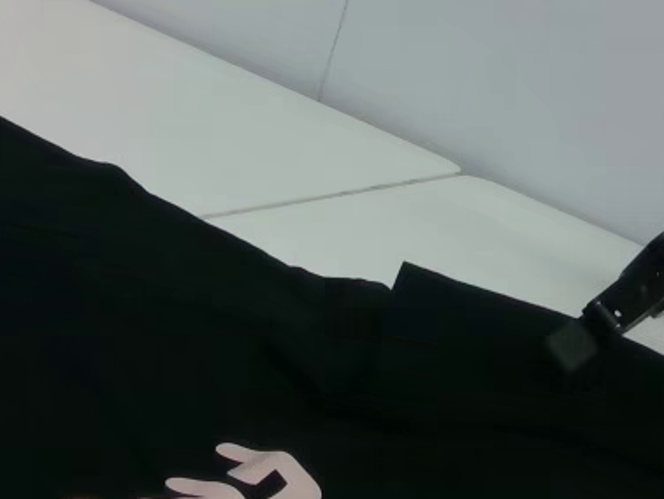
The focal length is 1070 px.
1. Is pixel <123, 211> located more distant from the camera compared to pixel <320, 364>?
Yep
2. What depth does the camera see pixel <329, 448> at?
16.6 inches
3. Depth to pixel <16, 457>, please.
14.1 inches
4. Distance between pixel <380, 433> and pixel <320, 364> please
2.1 inches
